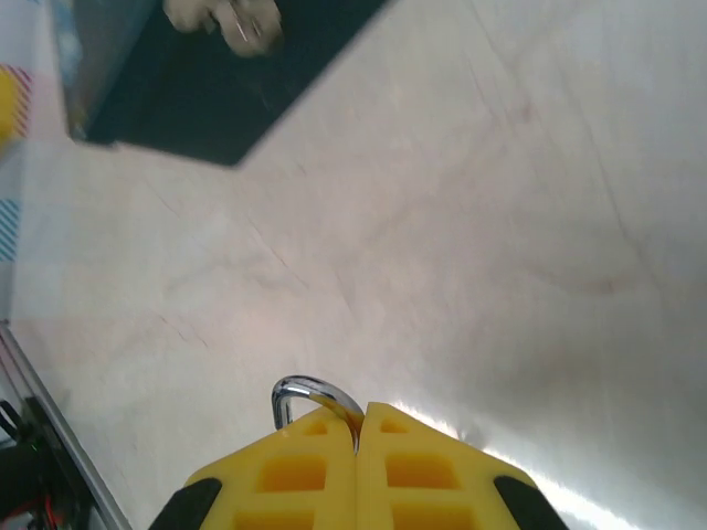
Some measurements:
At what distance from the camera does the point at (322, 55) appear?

About 17.4 cm.

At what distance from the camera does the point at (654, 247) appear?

About 10.5 cm.

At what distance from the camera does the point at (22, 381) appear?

About 51.2 cm.

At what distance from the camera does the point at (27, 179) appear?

About 54.1 cm.

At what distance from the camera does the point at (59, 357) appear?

About 42.6 cm.

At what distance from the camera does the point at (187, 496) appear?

About 6.0 cm.

